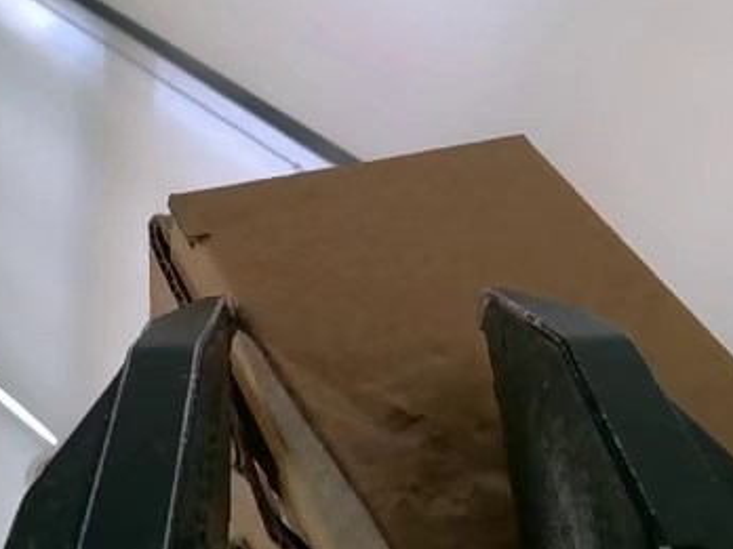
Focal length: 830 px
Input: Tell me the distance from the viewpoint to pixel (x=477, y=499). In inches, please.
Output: About 3.6 in
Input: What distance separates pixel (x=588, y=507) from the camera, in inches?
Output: About 2.9 in
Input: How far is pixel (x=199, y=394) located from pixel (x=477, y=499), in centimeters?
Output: About 3.5 cm
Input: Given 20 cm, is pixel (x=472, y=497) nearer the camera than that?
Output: Yes
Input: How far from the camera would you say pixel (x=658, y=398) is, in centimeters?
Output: About 7.6 cm
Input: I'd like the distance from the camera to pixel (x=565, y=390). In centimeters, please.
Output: About 8.1 cm
